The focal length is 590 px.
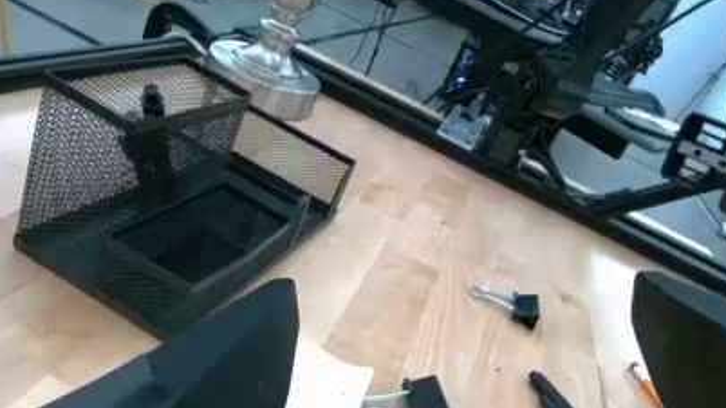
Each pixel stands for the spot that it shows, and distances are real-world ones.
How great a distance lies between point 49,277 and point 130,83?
11.2cm

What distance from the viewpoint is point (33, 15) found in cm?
265.4

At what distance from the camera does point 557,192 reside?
70.9 cm

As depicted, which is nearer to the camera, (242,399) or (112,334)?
(242,399)

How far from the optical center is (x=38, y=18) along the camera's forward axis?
2632 millimetres

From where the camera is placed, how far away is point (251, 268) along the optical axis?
35.1cm

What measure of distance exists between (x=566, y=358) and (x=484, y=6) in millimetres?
1025

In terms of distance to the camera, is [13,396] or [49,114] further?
[49,114]

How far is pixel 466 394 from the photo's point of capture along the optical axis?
0.353 m

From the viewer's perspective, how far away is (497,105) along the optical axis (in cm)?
72.4

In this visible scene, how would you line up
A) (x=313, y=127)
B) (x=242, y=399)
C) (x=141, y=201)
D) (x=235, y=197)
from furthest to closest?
(x=313, y=127) > (x=235, y=197) > (x=141, y=201) > (x=242, y=399)

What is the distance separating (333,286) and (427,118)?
42.1cm

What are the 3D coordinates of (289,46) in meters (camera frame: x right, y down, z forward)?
(-0.078, -0.171, 0.635)

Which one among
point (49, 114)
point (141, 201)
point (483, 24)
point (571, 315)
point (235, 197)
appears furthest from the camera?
point (483, 24)

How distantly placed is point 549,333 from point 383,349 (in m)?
0.163

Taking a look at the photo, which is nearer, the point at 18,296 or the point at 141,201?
the point at 18,296

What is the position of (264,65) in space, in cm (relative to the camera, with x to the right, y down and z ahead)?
(-10.3, -14.7, 62.7)

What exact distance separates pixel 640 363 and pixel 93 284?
0.406 metres

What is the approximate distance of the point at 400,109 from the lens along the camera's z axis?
76.4cm

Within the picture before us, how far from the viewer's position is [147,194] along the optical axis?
1.095ft

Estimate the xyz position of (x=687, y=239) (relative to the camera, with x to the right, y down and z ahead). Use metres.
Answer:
(0.440, 0.048, 0.760)

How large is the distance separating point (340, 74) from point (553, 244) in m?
0.361

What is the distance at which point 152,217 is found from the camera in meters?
0.331
